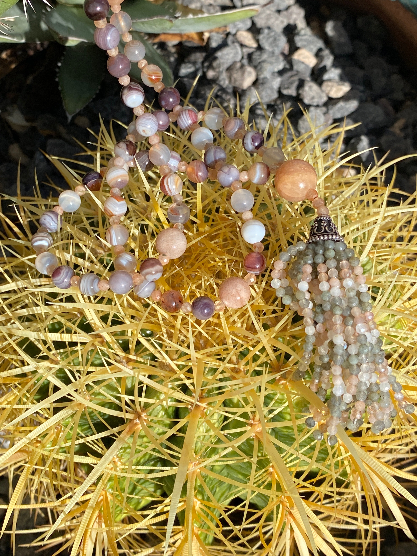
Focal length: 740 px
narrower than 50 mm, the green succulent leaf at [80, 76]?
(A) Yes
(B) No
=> A
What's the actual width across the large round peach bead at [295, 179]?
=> 14 mm
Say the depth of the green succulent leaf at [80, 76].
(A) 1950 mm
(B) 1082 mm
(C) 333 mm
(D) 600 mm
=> C
